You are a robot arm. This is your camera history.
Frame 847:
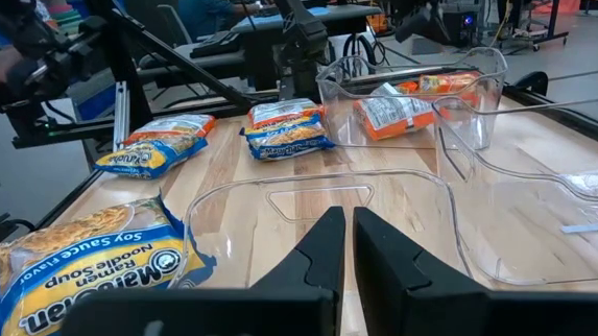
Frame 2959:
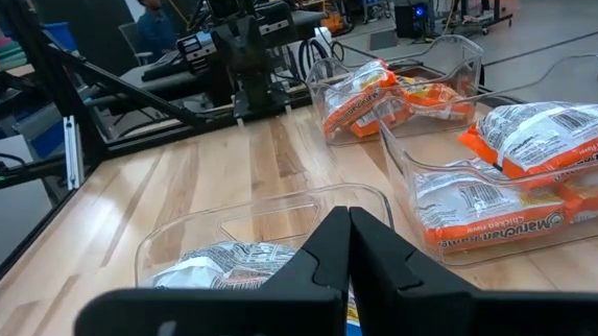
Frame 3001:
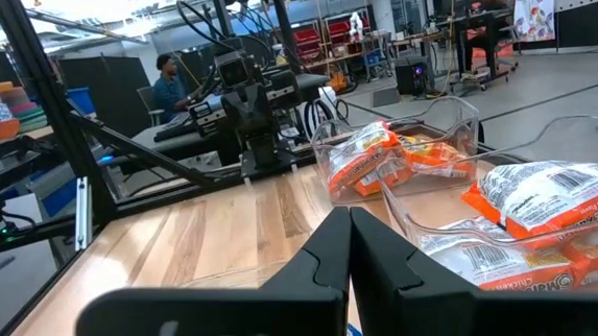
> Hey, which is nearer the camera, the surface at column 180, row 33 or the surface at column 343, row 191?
surface at column 343, row 191
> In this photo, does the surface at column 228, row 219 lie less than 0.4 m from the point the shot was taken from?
no
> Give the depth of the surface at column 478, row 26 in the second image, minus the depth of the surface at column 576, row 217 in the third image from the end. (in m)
4.318
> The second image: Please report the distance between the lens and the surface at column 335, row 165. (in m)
0.502
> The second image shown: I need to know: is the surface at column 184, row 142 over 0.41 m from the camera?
yes
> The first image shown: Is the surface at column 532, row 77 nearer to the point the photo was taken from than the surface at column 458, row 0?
yes
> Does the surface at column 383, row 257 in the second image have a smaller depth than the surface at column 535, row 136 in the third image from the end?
yes
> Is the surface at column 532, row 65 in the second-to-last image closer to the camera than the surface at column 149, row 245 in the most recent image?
no
